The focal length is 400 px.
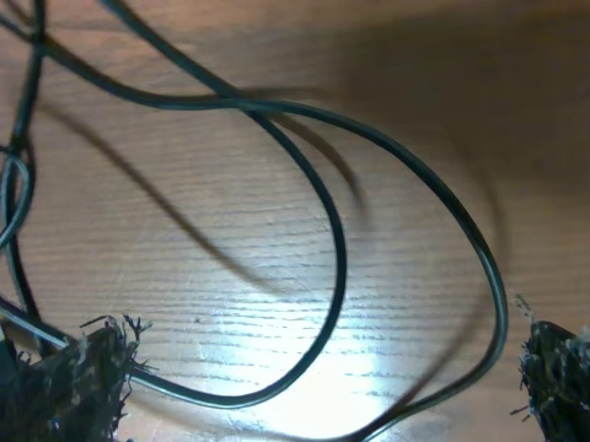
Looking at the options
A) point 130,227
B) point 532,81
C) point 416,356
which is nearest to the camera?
point 532,81

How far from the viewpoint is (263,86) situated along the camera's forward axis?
0.181m

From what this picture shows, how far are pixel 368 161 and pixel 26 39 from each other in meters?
0.178

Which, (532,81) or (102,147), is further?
(102,147)

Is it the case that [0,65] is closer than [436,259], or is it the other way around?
[436,259]

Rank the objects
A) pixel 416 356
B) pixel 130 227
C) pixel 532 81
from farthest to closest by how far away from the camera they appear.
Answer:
pixel 130 227 → pixel 416 356 → pixel 532 81

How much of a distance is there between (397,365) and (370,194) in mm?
82

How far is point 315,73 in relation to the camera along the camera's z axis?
6.93 inches

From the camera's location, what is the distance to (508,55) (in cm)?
15.9

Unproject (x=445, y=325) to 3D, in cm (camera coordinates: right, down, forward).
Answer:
(6.9, 4.8, 17.9)

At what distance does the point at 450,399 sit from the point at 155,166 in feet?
0.587

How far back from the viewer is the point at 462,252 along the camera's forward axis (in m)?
0.173

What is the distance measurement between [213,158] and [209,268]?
0.174 feet

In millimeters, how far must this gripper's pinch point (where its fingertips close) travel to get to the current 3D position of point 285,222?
99

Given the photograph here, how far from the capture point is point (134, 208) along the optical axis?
0.662 feet

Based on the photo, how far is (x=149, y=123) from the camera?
0.638ft

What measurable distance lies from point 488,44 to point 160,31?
146mm

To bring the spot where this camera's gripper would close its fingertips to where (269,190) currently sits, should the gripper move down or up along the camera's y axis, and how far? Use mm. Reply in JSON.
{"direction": "up", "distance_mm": 48}

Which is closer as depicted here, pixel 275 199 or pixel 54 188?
pixel 275 199

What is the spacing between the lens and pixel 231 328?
200 millimetres

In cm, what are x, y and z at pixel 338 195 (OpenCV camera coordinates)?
(2.0, -1.1, 18.1)

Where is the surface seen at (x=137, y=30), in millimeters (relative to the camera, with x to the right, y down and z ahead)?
(-74, -90, 190)

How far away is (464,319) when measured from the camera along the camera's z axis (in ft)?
0.579

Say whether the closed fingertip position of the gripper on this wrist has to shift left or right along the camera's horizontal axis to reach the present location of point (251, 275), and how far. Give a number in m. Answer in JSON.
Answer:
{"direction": "left", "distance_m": 0.026}

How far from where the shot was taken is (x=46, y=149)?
20.7 centimetres

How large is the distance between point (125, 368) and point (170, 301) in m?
0.108

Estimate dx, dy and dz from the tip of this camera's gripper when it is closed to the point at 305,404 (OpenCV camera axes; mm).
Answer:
(0, 57, 102)
